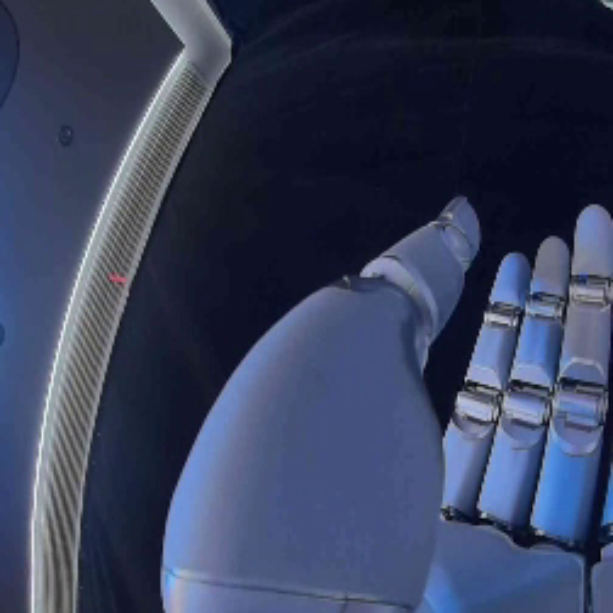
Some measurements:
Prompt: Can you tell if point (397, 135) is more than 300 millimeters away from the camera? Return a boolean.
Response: True

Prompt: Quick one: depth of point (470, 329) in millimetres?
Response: Point (470, 329) is at a depth of 466 millimeters.

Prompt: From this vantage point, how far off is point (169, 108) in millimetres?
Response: Looking through the camera, point (169, 108) is about 1445 millimeters away.

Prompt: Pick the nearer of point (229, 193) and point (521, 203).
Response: Of point (229, 193) and point (521, 203), the lower depth value goes to point (521, 203).

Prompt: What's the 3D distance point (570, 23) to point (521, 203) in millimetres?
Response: Taking depth into account, point (570, 23) and point (521, 203) are 459 millimeters apart.

